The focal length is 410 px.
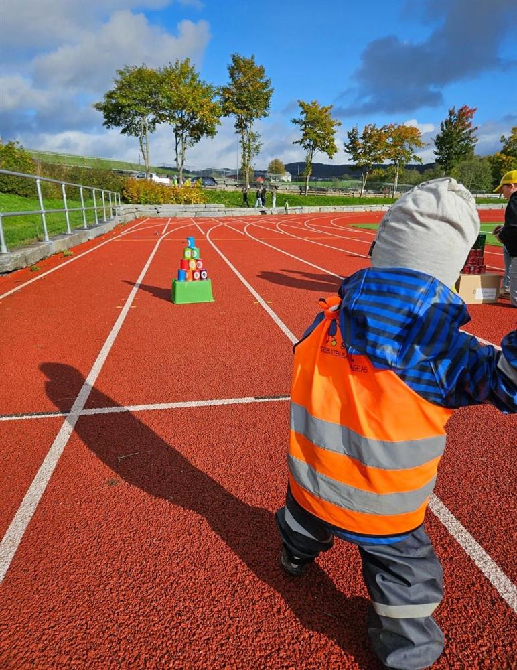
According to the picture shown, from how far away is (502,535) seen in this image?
2188 millimetres

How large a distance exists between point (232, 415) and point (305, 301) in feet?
12.3

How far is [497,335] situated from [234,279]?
4973mm

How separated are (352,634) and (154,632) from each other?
82 centimetres

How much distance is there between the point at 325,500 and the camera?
4.81 feet

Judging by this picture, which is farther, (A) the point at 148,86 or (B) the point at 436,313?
(A) the point at 148,86

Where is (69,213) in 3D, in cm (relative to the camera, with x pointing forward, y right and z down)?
(2047, -942, -607)

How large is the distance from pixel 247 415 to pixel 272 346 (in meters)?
1.59

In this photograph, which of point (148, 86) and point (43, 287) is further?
point (148, 86)

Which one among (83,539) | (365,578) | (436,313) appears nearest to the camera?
(436,313)

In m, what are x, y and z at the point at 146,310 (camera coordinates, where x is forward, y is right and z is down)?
(6.21, -1.69, -0.37)

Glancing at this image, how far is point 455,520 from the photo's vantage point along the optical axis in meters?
2.28

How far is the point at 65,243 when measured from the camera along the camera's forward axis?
11.6m

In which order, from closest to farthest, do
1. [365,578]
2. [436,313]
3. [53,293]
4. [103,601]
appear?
[436,313]
[365,578]
[103,601]
[53,293]

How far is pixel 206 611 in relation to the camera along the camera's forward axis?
5.83ft

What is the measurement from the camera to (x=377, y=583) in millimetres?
1435

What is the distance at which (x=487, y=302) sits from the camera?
6.82 meters

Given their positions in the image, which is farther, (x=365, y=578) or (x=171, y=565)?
(x=171, y=565)

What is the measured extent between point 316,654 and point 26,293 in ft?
23.1

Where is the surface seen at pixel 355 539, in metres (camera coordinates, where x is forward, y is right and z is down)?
(1.45, 0.34, 0.72)

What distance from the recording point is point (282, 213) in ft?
109

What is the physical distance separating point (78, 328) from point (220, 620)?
4.49 m

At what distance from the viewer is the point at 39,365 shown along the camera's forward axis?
4.27m
